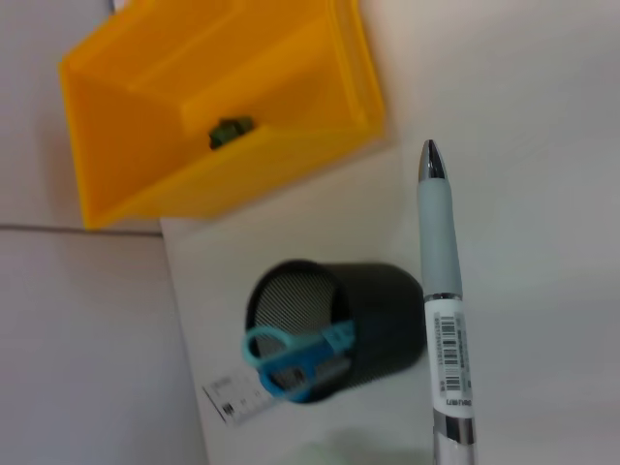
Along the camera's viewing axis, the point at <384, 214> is 430 millimetres out.
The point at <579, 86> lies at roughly 355 millimetres from the camera.
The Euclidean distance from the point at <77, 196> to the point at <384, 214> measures 263 millimetres.
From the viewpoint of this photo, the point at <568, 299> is 356 millimetres away.
